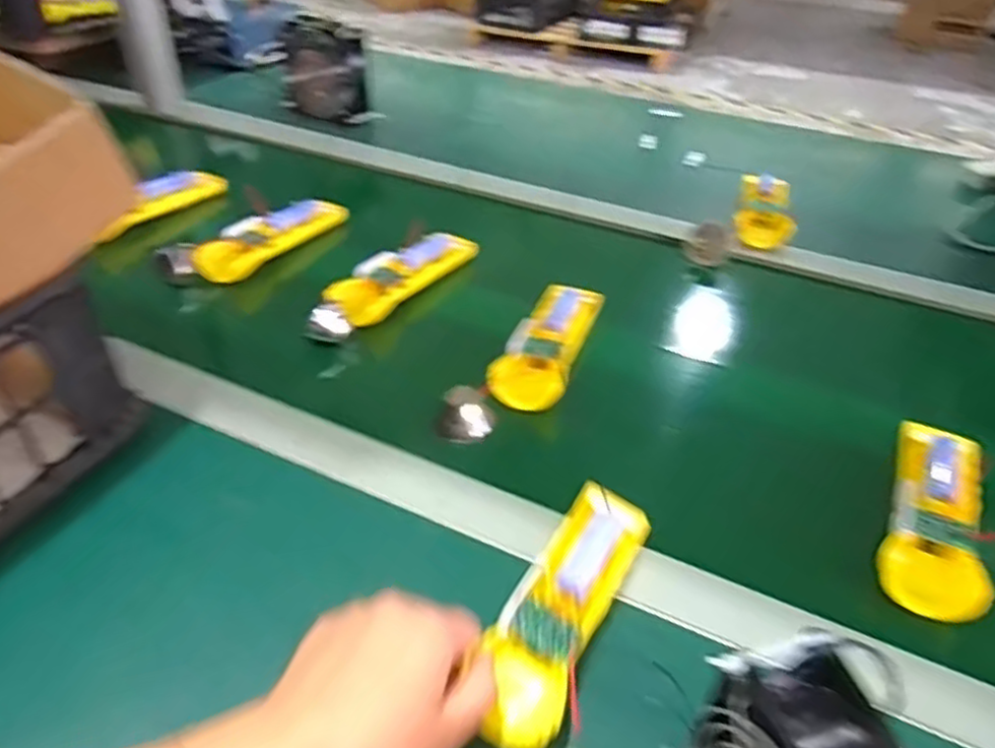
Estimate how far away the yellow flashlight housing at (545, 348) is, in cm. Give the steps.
Edges: (567, 285), (513, 409)
Actual size ≈ 11.3 cm
Apparent size = √((567 - 513)² + (409 - 285)²) = 135 px
Focal length ≈ 730 px
Distance = focal length · actual size / apparent size = 730 · 11.3 / 135 = 61.1 cm
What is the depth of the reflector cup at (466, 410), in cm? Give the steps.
Edges: (437, 419), (496, 419)
Actual size ≈ 4.4 cm
Apparent size = 496 - 437 = 59 px
Distance = focal length · actual size / apparent size = 730 · 4.4 / 59 = 54.4 cm
